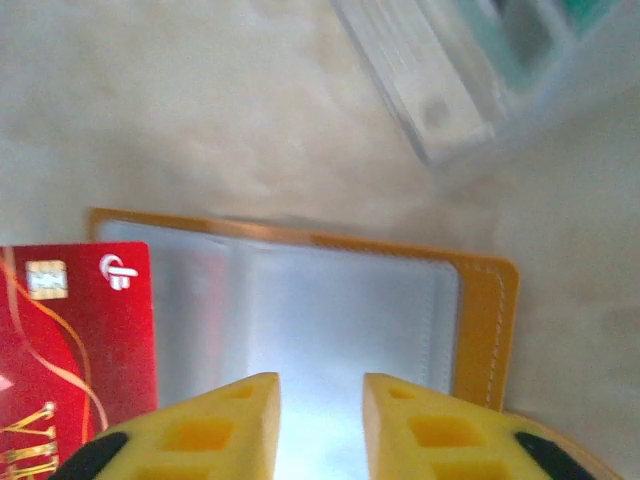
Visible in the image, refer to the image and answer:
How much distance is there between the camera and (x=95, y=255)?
11.2 centimetres

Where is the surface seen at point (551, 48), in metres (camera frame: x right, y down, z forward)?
(0.055, -0.046, 0.092)

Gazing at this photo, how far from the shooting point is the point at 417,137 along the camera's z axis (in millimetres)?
108

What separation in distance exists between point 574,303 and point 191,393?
0.404 ft

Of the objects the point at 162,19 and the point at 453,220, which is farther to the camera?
the point at 162,19

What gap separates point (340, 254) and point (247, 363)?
48 mm

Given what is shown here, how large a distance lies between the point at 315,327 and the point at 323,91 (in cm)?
7.1

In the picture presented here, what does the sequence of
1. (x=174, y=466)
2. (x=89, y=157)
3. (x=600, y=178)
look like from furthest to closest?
(x=89, y=157)
(x=600, y=178)
(x=174, y=466)

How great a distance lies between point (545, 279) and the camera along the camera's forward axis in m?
0.097

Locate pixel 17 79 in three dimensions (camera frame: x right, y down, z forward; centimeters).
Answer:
(-14.9, -8.1, 19.2)

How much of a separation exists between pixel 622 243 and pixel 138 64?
0.563 feet

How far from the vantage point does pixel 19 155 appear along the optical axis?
0.195 meters

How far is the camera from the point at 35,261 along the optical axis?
4.25 inches

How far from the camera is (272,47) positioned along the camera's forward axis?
0.419 feet

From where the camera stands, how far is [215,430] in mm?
70

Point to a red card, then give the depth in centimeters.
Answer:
(75, 340), 11.5 centimeters

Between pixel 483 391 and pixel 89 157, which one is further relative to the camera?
pixel 89 157

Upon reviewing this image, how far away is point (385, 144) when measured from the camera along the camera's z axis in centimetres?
11.3
